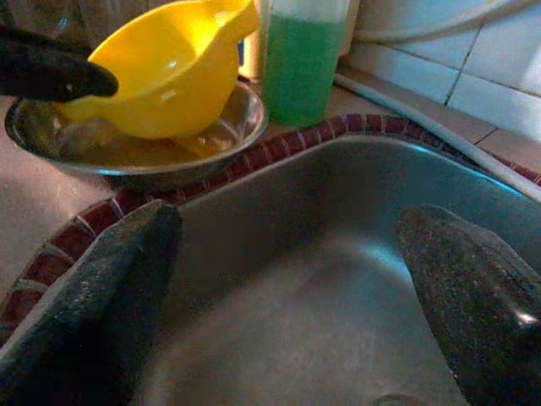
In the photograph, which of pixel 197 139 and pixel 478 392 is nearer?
pixel 478 392

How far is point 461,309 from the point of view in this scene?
0.07 metres

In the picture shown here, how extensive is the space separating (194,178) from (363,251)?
233 mm

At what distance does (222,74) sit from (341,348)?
261mm

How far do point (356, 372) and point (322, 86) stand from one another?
9.88 inches

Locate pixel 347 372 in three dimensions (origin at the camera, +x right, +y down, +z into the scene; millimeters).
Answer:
(71, 154, 302)

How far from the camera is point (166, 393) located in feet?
0.89

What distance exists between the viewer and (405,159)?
0.32 m

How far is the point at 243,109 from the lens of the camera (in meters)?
0.27

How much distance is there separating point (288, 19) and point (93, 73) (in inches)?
5.48

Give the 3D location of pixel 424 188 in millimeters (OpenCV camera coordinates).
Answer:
(146, -11, 318)

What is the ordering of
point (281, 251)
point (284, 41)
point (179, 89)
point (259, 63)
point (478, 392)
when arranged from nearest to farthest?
point (478, 392) < point (179, 89) < point (284, 41) < point (259, 63) < point (281, 251)

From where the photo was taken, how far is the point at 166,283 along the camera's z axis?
8.6cm

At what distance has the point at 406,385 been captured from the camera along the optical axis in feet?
0.97

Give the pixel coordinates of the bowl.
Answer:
(143,165)

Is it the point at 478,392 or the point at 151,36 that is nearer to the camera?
the point at 478,392

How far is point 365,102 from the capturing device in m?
0.35

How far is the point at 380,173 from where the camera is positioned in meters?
0.33
